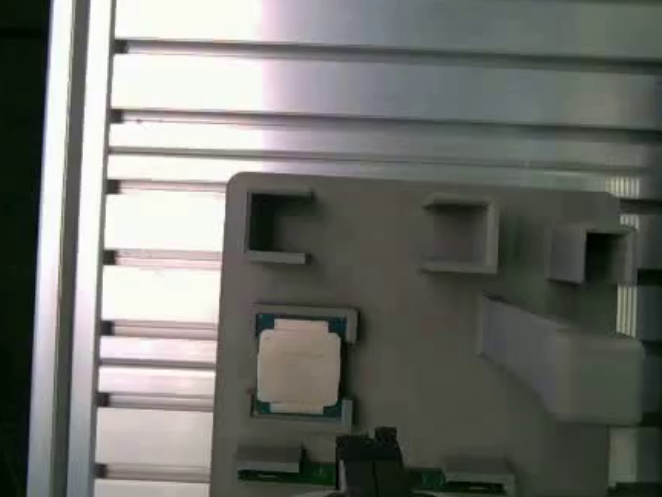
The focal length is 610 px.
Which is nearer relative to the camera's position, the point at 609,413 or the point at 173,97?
the point at 609,413

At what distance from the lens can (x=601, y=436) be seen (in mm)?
337

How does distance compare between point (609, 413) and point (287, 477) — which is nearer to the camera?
point (609, 413)

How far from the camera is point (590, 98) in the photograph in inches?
13.41

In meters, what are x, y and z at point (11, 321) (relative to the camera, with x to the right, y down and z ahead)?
(-0.622, 0.142, 1.186)

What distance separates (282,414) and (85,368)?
0.116 meters

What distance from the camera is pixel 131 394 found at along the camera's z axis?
34.5cm

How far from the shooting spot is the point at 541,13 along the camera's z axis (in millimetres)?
340

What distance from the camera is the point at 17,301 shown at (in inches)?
46.63

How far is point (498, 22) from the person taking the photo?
34.0 cm

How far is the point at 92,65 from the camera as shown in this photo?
0.342 metres

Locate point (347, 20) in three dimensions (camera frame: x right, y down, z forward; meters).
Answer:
(0.009, -0.130, 0.341)

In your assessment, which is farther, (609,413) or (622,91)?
(622,91)

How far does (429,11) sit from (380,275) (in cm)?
15.2

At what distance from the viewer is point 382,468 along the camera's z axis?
0.453ft

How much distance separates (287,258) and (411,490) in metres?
0.180

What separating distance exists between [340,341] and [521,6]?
0.214m
